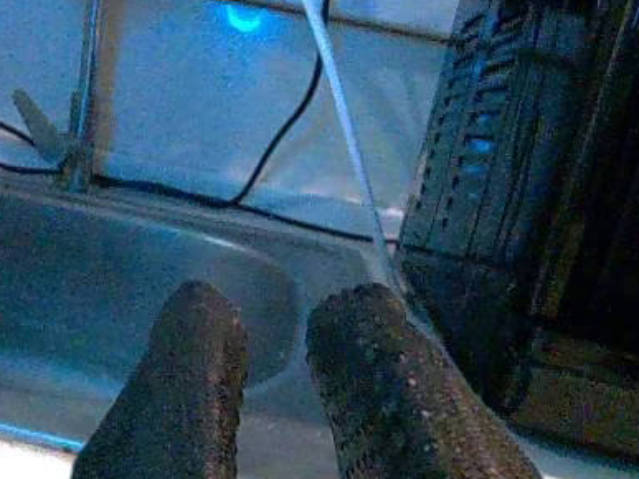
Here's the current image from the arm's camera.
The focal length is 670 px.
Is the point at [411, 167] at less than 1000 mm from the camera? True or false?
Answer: True
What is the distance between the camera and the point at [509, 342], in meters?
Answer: 0.265 m
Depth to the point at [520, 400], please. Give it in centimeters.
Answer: 26.1 cm
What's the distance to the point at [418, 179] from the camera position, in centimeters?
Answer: 50.2 cm
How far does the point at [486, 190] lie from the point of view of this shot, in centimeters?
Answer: 33.4 cm
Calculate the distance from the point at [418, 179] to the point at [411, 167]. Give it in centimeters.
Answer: 13.2 cm
